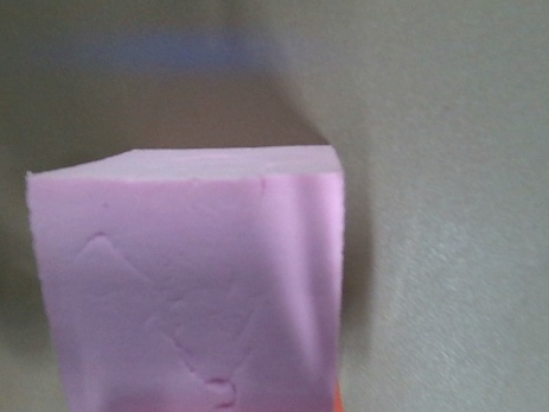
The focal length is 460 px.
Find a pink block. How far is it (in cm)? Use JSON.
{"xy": [189, 262], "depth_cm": 8.7}
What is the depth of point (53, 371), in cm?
17.9
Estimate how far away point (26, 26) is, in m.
0.139
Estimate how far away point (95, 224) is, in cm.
8.6
